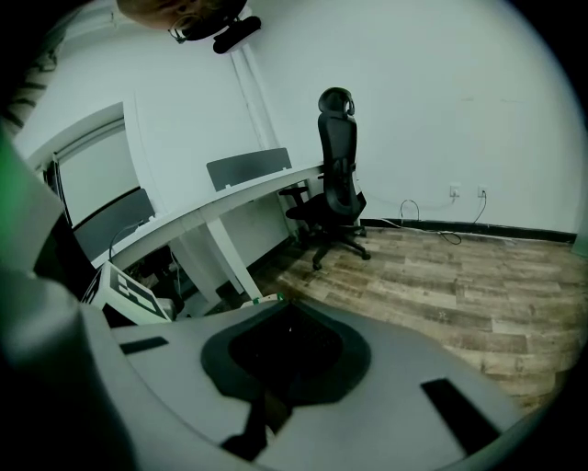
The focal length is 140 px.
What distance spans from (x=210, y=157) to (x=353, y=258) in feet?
4.543

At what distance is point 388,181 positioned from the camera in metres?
1.049

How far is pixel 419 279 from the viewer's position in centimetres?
65.0

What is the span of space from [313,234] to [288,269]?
579 mm

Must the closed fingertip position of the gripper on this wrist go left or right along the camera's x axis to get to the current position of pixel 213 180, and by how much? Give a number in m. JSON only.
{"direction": "left", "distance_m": 0.548}

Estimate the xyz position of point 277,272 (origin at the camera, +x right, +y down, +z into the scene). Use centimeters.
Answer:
(-12.9, 35.1, 119.2)

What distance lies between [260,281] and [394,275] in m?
1.029

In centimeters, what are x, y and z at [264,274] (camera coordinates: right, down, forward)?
(-26.1, 38.3, 123.3)

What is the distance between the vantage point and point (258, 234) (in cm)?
130.9

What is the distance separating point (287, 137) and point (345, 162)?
2.633 feet

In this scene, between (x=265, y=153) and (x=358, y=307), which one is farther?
(x=265, y=153)

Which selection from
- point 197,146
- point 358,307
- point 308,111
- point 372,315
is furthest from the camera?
point 308,111

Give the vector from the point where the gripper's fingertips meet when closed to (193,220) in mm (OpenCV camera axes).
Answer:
(-310, -93, 284)

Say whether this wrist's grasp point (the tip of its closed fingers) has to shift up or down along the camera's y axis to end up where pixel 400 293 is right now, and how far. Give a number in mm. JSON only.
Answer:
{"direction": "down", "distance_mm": 292}

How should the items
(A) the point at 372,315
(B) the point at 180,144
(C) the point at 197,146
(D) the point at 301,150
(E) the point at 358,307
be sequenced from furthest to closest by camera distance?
(D) the point at 301,150 > (C) the point at 197,146 > (B) the point at 180,144 > (E) the point at 358,307 > (A) the point at 372,315

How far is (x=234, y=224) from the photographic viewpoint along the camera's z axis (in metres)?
1.135

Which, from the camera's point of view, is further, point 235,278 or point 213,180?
point 235,278

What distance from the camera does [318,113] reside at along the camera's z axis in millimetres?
1041

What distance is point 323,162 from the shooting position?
0.734 m

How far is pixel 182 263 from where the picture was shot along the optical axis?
0.865 meters

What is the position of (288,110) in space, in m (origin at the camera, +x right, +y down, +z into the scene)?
(-0.037, -1.243, 1.153)

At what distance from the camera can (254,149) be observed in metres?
1.187

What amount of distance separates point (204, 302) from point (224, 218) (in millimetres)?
751

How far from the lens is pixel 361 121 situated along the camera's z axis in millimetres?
926

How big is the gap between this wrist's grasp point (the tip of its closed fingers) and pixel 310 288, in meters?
0.890

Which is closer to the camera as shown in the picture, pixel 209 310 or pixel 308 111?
pixel 209 310

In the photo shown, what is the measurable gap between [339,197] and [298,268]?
66.8 centimetres
